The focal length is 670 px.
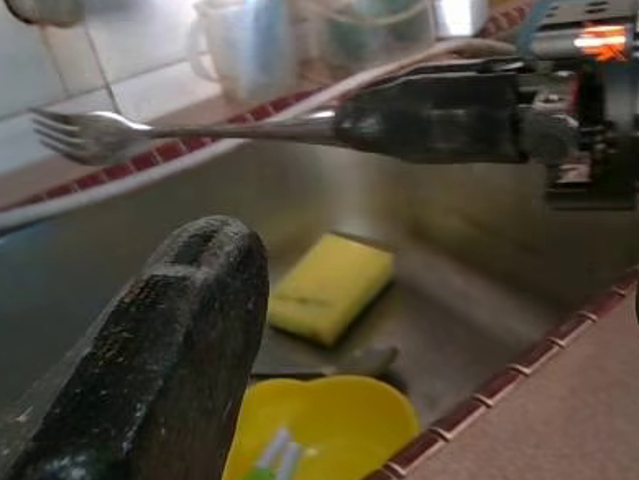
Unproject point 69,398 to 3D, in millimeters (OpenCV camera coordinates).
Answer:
(-23, 14, 65)

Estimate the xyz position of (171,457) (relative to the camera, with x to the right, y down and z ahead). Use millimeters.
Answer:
(-14, 22, 70)

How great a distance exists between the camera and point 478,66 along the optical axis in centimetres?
20.1

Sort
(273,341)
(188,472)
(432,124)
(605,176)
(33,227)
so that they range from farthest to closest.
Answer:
1. (273,341)
2. (33,227)
3. (432,124)
4. (605,176)
5. (188,472)

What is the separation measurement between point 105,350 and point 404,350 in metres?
0.440

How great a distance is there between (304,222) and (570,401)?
36.1 cm

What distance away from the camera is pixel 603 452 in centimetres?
19.9

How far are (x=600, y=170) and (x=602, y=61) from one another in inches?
1.22

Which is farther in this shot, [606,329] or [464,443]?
[606,329]

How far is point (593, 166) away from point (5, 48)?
43.9cm

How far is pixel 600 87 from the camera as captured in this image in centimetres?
17.2

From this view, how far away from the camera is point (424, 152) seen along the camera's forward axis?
0.706 feet

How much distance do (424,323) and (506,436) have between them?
0.301m

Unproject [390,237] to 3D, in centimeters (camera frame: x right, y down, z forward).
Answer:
(6.0, -0.2, 56.3)

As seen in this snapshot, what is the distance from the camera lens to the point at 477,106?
195 mm

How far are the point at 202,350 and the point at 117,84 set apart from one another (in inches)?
19.59

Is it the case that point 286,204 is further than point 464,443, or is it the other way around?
point 286,204

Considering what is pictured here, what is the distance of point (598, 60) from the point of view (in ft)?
0.558

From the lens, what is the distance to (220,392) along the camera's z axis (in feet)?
0.282

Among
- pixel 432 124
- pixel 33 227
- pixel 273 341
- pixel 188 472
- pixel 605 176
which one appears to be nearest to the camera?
pixel 188 472

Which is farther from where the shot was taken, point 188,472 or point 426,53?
point 426,53

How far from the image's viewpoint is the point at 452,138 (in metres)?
0.205

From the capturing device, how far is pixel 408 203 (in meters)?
0.539
